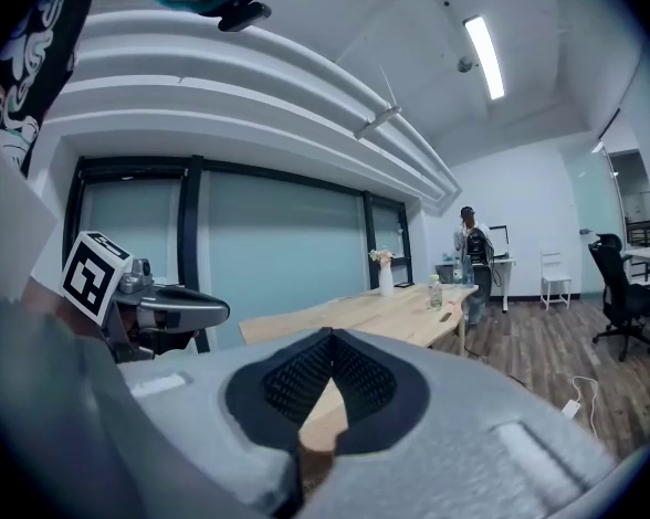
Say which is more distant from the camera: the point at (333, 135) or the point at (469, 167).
the point at (469, 167)
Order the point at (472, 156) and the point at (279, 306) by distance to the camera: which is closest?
the point at (279, 306)
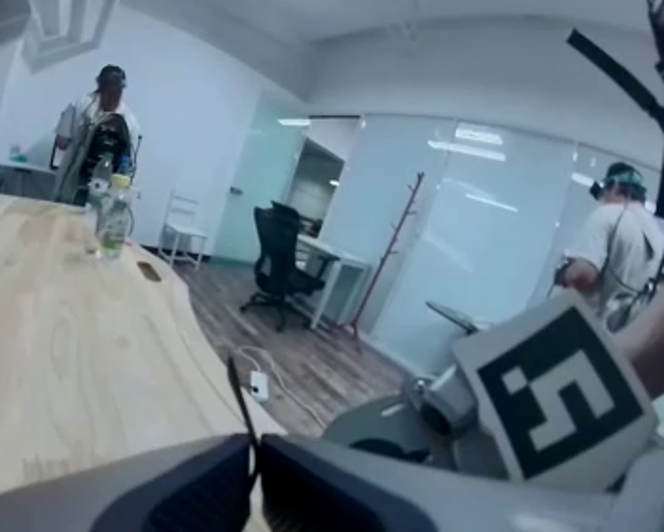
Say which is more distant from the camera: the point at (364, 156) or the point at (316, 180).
the point at (316, 180)
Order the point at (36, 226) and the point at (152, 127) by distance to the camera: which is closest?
the point at (36, 226)
